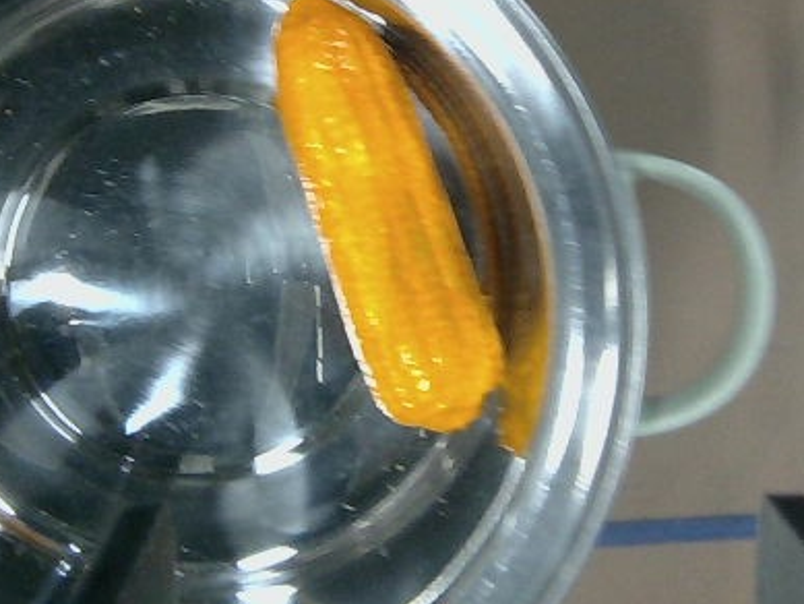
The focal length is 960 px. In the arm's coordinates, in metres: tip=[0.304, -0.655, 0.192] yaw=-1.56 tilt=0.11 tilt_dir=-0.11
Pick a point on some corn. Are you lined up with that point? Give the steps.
Corn: at (420, 329)
Going straight down, the gripper lands at: (427, 394)
Offset right in the picture: about -0.002 m
Offset up in the picture: about 0.018 m
Picture right, in the arm's axes = (cos(yaw), sin(yaw)) = (cos(-1.56), sin(-1.56)) = (0.011, -1.000)
Picture up, in the arm's axes = (-sin(yaw), cos(yaw)) = (1.000, 0.011)
Move = offset right * picture right + offset up * picture up = -0.002 * (0.011, -1.000) + 0.018 * (1.000, 0.011) = (0.018, 0.002) m
New position = tip + move = (0.304, -0.655) + (0.018, 0.002) = (0.322, -0.653) m
Length of the move = sqrt(0.018^2 + 0.002^2) = 0.018 m
Lined up (within 0.02 m)? 0.018 < 0.02, so yes
